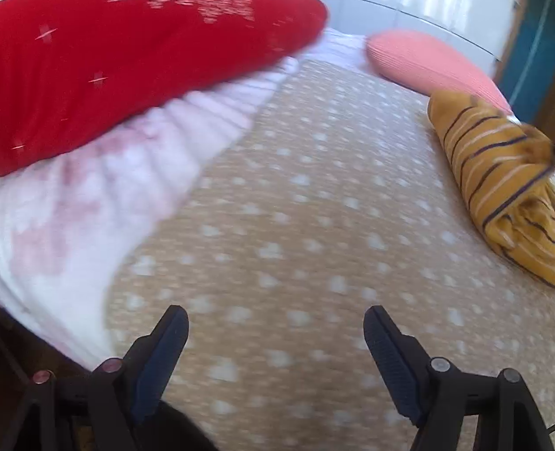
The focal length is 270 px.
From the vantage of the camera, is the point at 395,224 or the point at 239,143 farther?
the point at 239,143

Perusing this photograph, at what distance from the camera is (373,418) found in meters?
0.141

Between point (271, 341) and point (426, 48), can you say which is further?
point (426, 48)

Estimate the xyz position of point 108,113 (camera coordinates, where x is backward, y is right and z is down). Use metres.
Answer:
(-0.287, -0.221, -0.150)

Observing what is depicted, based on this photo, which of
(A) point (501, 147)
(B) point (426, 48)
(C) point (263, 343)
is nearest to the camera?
(C) point (263, 343)

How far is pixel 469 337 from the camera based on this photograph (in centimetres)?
17.8

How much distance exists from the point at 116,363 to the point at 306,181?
0.241m

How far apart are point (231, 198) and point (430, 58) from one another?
599mm

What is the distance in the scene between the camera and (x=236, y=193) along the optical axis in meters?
0.250

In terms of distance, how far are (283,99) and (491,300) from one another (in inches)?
15.38

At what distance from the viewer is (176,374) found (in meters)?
0.152

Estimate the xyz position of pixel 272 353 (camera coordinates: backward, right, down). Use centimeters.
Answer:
(-16.1, -0.3, 8.2)

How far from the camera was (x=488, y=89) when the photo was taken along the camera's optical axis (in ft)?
1.510

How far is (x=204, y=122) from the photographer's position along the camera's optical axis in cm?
33.1

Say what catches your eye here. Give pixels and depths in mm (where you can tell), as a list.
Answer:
- salmon pillow (426, 62): 484 mm
- bare blanket (280, 226): 230 mm
- garment (510, 186)

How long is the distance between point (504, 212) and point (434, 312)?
0.498ft

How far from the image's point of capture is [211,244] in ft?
0.683

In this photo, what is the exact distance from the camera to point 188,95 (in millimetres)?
372
